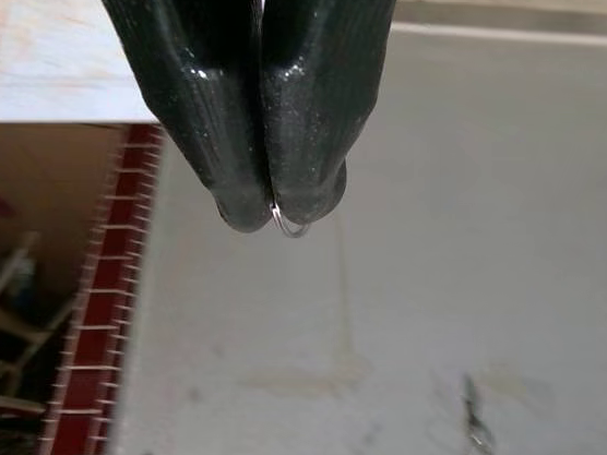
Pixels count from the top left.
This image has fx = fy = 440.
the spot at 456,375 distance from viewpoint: 62.2 cm
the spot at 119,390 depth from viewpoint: 56.1 cm
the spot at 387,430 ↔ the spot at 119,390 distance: 35.0 cm
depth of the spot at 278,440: 56.0 cm
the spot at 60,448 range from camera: 50.8 cm
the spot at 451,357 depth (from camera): 63.4 cm
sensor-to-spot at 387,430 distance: 57.9 cm
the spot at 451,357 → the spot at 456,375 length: 2.7 cm
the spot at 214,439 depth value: 55.3 cm
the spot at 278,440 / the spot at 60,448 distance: 25.3 cm
